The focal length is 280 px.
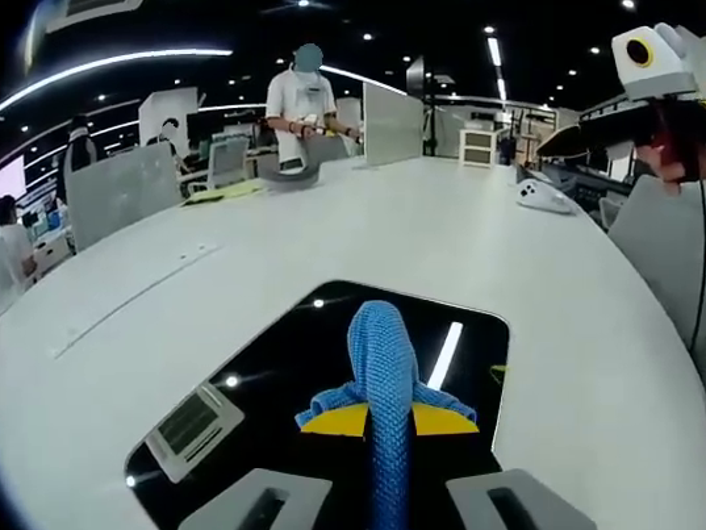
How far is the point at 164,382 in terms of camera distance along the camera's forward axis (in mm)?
150

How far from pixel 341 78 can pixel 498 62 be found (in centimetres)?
334.1

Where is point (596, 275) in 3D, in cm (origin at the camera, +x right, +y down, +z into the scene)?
(28.9, 0.7, 23.8)

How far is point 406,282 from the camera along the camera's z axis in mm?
252

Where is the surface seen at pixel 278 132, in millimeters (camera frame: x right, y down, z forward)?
(-453, -781, 1464)

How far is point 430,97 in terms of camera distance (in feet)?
5.922

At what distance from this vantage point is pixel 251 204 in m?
0.609

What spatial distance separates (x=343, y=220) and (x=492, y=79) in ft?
21.275

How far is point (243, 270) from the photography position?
0.297m

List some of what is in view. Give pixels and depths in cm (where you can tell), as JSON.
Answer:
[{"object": "mirror", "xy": [272, 371]}, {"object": "white desk", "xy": [535, 292], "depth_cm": 21.9}]

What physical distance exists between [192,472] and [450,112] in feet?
22.299

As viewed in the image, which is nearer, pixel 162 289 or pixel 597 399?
pixel 597 399

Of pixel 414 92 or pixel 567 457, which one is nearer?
pixel 567 457

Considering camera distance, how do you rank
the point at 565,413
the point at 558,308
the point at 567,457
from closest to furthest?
the point at 567,457
the point at 565,413
the point at 558,308

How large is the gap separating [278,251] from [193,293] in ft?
0.387

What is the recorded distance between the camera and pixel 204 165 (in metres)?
3.142

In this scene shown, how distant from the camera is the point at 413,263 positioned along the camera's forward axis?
0.930 feet

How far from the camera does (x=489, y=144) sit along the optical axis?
1.170 meters
